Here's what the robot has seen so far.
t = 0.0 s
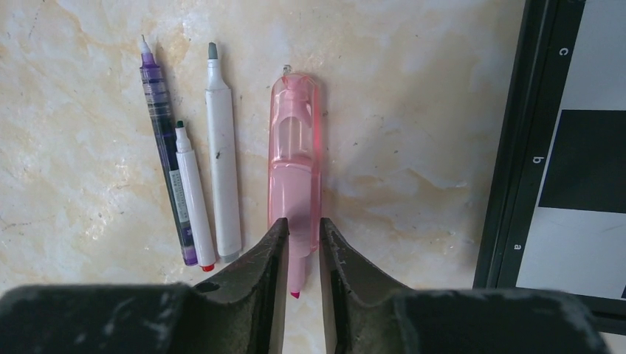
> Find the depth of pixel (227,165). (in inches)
About 6.2 in
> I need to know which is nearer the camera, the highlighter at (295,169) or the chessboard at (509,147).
The chessboard
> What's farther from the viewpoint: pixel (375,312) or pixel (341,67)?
Pixel (341,67)
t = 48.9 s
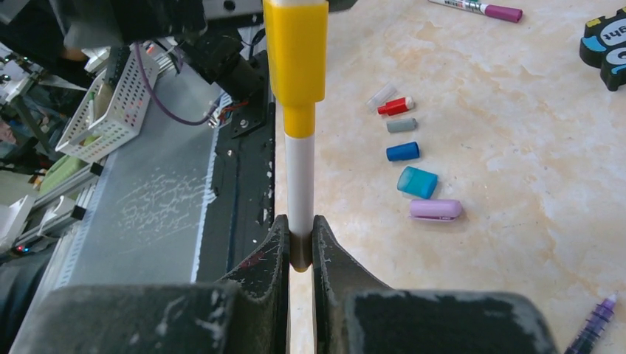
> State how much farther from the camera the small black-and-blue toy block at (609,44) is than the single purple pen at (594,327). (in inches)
About 2.6 in
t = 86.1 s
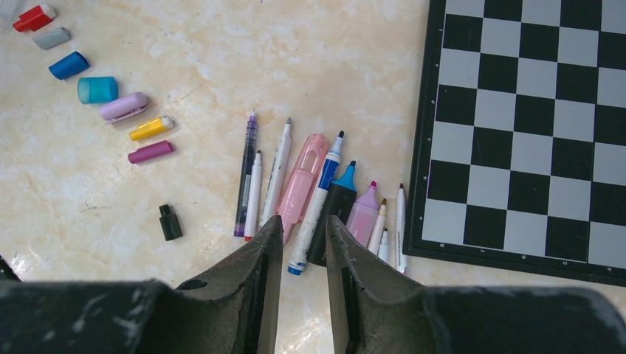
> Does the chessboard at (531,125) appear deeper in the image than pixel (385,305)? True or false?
True
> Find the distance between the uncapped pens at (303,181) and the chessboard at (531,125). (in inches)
About 8.4 in
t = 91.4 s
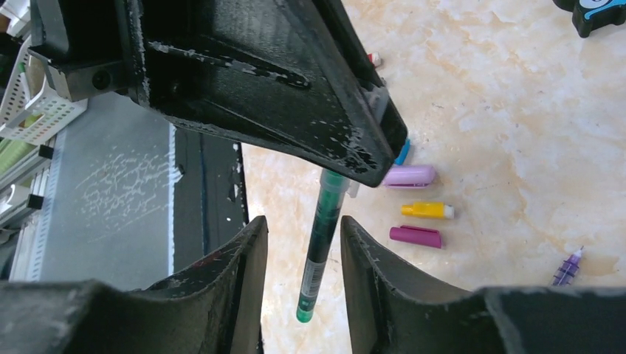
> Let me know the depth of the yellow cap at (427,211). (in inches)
About 10.1 in
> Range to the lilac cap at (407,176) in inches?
About 10.5 in
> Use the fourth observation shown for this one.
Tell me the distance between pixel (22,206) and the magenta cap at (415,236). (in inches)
About 30.4 in
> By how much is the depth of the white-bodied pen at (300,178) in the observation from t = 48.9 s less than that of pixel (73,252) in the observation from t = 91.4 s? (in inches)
16.9 in
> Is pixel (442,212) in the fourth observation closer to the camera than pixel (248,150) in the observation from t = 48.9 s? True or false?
True
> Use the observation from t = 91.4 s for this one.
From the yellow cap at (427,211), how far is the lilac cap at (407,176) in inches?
About 1.3 in
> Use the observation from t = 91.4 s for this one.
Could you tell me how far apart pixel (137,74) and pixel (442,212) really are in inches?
About 8.9 in
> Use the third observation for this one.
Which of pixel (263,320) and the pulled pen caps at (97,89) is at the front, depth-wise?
Pixel (263,320)
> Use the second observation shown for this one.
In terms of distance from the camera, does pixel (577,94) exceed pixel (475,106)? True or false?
False
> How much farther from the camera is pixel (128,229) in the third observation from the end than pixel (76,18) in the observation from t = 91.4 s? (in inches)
18.7 in
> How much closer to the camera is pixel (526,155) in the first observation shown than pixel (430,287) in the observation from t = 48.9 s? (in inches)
6.0 in
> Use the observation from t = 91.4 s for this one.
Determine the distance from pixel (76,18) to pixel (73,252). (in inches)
About 23.1 in
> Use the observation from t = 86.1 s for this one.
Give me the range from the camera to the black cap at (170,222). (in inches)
About 11.6 in
